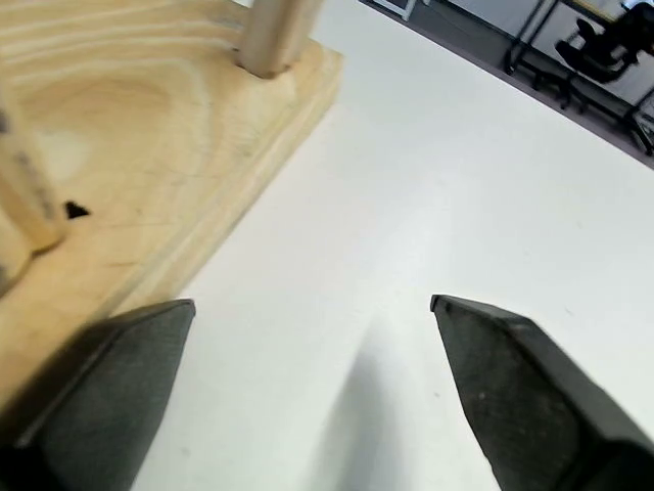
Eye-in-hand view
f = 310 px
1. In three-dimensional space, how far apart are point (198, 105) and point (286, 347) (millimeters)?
roughly 104mm
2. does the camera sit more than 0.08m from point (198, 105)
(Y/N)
Y
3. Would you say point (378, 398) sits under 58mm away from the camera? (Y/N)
N
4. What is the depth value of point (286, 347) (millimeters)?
roughly 109mm
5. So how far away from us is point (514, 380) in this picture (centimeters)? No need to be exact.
roughly 6cm
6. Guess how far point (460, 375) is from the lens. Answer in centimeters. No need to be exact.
roughly 8cm
